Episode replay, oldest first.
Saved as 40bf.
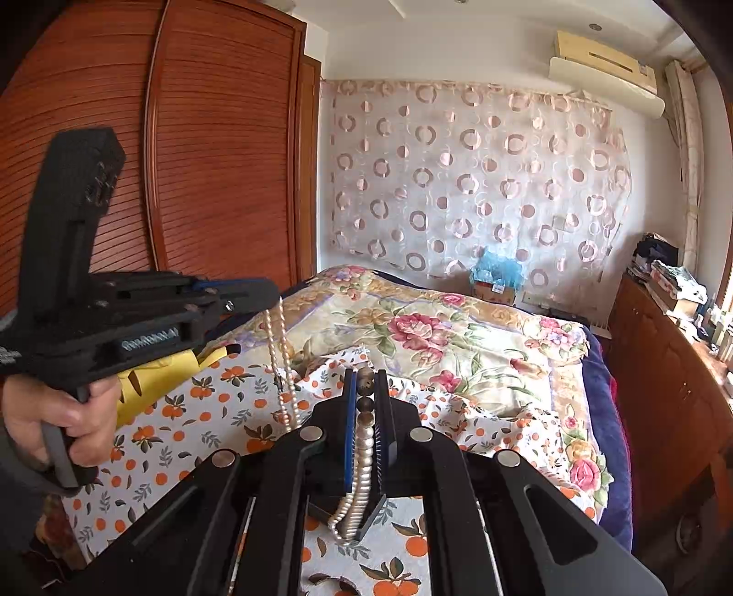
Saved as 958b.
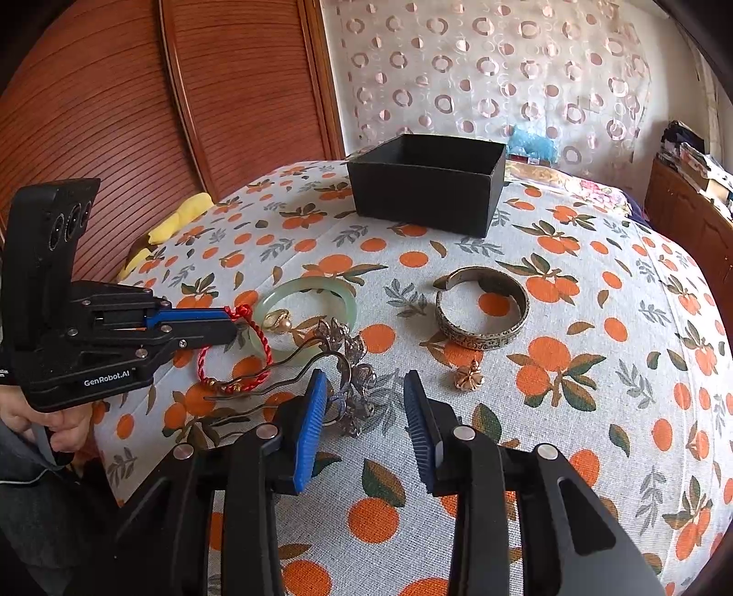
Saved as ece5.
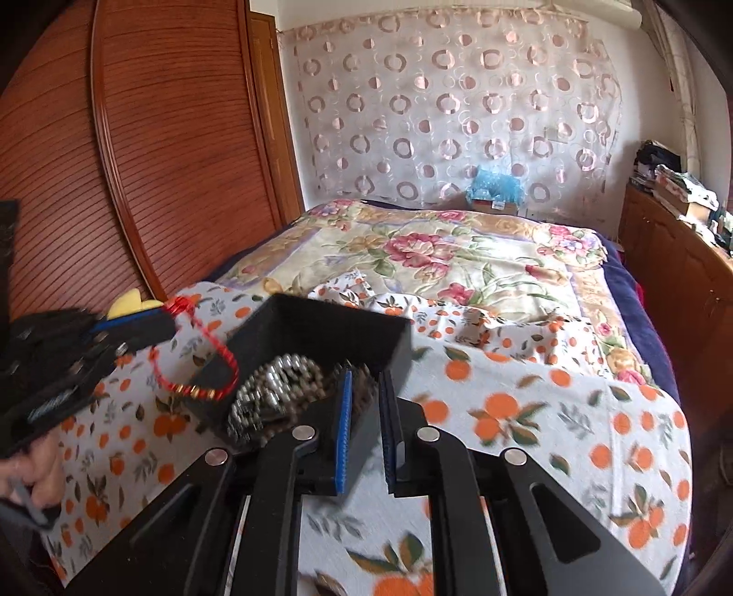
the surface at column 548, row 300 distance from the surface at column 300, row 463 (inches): 32.4
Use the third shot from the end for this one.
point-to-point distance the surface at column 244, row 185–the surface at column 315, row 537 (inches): 45.0
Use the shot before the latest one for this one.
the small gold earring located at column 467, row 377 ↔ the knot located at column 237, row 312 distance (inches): 5.9
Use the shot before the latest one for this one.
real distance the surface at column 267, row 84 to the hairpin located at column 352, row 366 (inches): 47.8
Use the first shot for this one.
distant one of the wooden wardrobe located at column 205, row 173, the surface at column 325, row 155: surface at column 325, row 155
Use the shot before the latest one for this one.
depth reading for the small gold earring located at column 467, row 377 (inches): 5.1
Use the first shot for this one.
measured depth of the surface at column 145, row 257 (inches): 28.0
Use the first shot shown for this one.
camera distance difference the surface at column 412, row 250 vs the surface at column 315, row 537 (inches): 73.5
